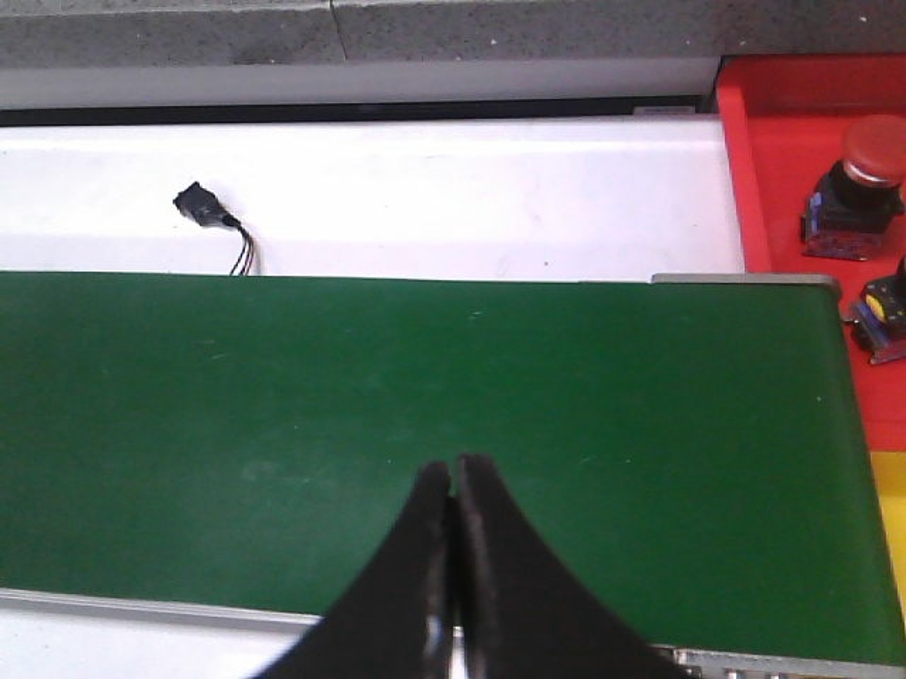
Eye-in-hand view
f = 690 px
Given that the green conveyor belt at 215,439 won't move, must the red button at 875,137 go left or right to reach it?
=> Left.
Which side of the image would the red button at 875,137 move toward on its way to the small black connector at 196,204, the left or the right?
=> Left.
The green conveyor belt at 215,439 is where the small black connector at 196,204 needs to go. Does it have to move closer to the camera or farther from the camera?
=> Closer.
